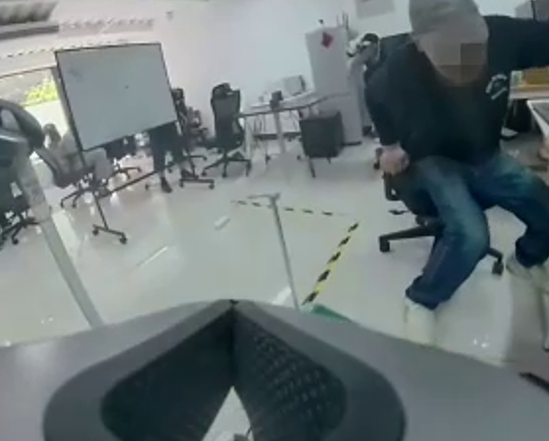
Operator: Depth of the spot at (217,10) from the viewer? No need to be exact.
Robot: 402 centimetres
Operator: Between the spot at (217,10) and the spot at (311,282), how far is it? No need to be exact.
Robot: 457 centimetres
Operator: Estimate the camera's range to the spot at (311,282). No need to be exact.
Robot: 161 centimetres
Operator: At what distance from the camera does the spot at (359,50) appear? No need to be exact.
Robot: 216 centimetres
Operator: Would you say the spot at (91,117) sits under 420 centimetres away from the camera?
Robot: Yes
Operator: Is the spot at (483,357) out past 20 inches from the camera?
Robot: Yes
